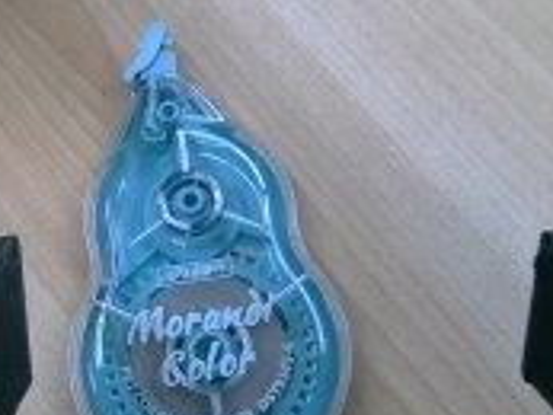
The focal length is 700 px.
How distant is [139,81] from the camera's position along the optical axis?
0.145 m

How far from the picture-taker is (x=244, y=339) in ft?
0.427

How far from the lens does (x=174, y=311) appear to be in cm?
13.1

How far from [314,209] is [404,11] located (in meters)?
0.052

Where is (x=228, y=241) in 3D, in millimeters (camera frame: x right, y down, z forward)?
(-10, 7, 136)

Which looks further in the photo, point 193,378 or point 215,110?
point 215,110

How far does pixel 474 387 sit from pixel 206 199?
65mm

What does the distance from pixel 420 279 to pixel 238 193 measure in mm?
42

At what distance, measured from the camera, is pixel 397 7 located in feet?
0.536

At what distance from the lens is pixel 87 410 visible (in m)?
0.127

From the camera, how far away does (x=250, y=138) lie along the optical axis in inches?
5.77

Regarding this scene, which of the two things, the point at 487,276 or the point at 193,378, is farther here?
the point at 487,276

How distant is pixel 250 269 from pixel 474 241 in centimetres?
4.9

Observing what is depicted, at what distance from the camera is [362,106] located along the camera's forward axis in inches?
6.14

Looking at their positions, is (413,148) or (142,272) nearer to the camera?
(142,272)

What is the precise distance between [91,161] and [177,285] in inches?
1.40

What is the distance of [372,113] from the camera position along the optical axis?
156mm

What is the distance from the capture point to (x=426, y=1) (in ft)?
0.540

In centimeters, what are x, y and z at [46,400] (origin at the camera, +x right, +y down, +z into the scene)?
(-4.5, 3.8, 13.3)

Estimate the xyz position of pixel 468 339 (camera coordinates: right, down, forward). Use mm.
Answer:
(38, 27, 144)

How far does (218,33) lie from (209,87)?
0.014 meters
